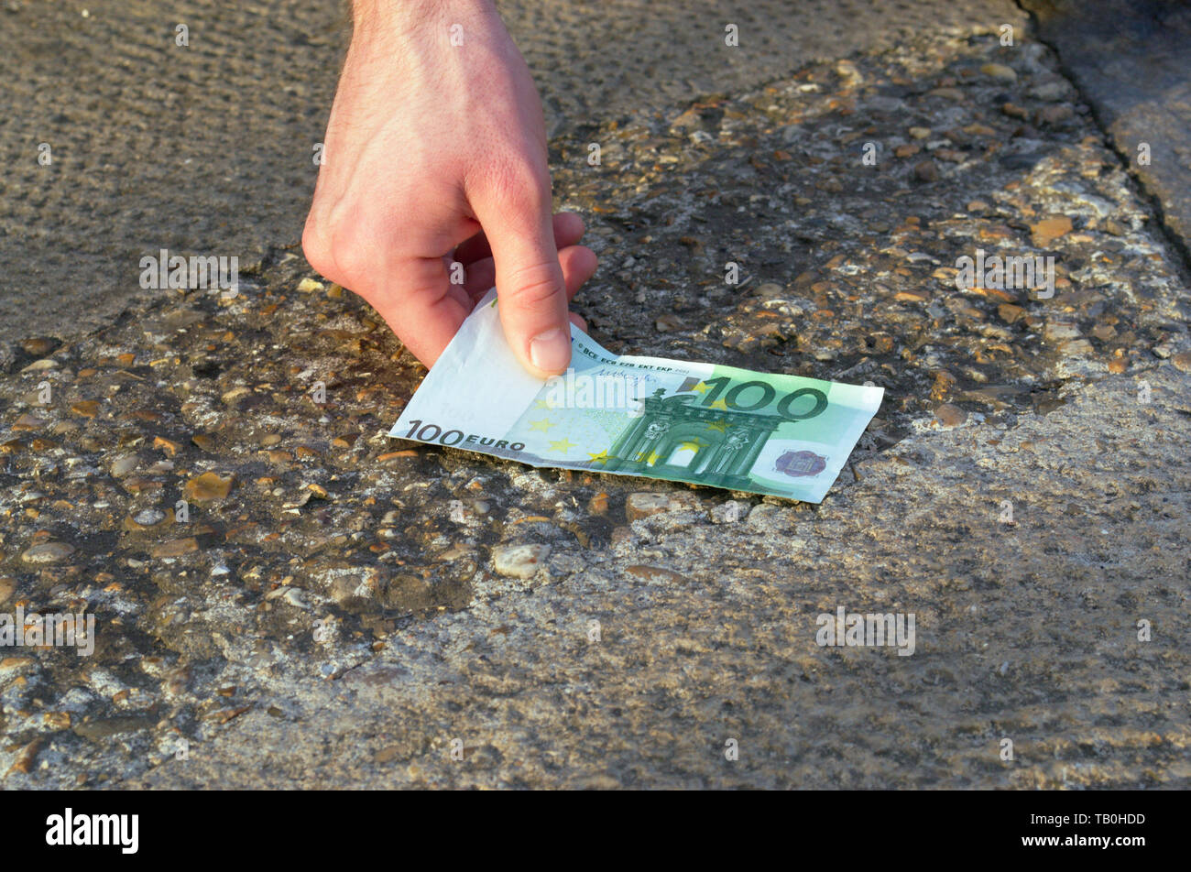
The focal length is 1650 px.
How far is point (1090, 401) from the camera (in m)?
0.528
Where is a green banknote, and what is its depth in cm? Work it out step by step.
Pixel: (639, 416)
Opposite edges: (418, 391), (857, 437)
Size in pixels = √((857 - 418)² + (437 - 391)²) = 441 px
Physical size ≈ 14.1 cm
Distance from the camera = focal length × physical size / size in pixels = 1650 × 14.1 / 441 = 52.8 cm
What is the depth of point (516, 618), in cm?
45.9
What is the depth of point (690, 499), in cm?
49.9
